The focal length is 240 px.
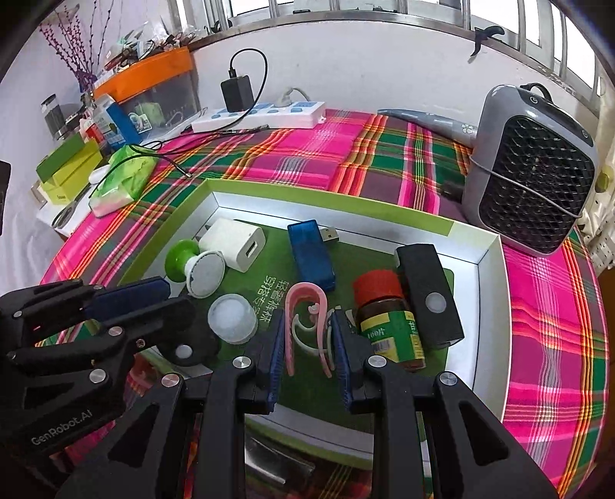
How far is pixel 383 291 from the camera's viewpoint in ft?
0.375

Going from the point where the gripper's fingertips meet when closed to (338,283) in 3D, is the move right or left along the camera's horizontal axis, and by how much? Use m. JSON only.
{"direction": "right", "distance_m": 0.020}

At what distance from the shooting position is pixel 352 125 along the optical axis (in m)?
0.317

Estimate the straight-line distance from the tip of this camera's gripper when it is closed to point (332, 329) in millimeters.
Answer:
27

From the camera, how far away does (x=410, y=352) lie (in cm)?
9.1

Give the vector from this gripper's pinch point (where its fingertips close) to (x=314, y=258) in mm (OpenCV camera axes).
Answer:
(4, -36, 19)

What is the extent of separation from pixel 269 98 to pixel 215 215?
448 mm

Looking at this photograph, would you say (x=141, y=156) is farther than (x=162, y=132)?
No

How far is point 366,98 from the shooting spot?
1.379 ft

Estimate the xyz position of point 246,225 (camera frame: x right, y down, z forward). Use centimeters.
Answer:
(-4.2, -2.3, 16.4)

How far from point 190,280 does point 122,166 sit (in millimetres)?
268

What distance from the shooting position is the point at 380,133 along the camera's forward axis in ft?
0.972

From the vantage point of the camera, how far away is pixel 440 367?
0.110 metres

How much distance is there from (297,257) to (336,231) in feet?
0.142

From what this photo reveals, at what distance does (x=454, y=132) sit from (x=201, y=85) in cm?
63.0

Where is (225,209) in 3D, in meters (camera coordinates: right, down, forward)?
(-0.075, -0.045, 0.210)

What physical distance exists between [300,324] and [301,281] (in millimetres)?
31

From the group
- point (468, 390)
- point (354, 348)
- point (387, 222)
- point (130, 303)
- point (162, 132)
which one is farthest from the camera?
point (162, 132)

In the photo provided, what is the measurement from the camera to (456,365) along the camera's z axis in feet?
0.354

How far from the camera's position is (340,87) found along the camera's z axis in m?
0.419

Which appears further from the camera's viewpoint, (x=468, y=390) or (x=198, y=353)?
(x=198, y=353)

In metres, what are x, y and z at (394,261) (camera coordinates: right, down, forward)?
(0.062, 0.002, 0.157)

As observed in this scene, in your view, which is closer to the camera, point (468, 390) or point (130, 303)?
point (468, 390)

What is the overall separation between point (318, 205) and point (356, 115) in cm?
28.3

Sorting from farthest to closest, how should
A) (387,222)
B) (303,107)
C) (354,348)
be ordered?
(303,107)
(387,222)
(354,348)

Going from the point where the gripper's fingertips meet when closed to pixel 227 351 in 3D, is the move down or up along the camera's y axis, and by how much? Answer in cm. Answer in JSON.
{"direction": "down", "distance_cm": 2.0}

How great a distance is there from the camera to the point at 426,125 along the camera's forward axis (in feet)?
0.964
